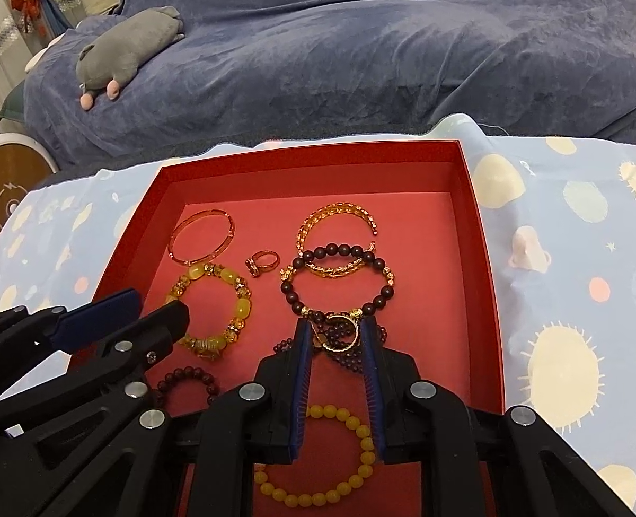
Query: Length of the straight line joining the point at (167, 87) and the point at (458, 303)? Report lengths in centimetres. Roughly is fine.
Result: 86 cm.
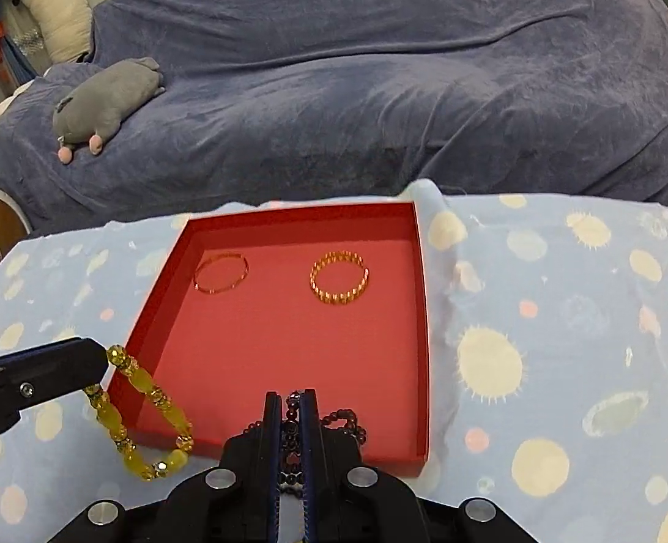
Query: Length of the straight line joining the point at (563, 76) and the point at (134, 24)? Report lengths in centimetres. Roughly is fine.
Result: 149 cm.
